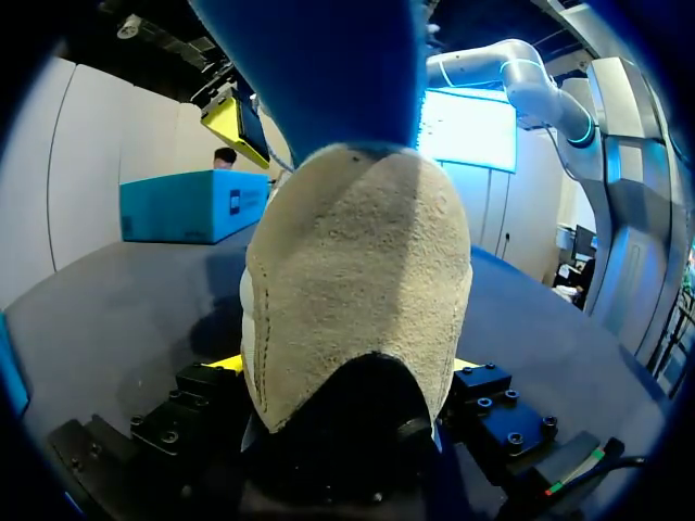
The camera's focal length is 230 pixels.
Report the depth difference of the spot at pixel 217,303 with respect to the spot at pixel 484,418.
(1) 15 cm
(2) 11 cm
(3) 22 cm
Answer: 1
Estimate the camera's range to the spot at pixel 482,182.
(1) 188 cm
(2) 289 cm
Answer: 1
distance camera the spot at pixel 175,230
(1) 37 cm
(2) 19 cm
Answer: 1
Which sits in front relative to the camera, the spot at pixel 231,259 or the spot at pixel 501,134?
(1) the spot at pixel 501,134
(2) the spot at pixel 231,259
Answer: 2
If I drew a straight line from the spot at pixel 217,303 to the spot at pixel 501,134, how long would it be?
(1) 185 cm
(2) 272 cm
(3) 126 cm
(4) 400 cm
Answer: 1
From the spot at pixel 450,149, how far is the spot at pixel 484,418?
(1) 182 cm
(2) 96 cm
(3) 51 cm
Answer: 1
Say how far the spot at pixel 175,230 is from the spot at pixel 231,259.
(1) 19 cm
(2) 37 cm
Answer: 1
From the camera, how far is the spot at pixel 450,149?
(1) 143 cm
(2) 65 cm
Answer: 1
